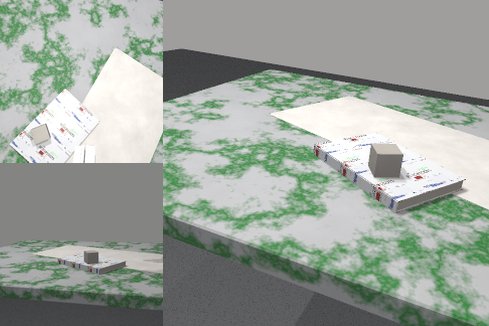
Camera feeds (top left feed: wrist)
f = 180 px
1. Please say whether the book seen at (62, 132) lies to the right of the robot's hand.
no
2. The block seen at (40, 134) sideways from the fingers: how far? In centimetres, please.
That's 11.0 cm left.
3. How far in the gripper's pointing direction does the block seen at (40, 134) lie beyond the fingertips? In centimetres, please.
18.3 cm.
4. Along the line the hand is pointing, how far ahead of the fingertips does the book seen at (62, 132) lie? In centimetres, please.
It's 21.5 cm.
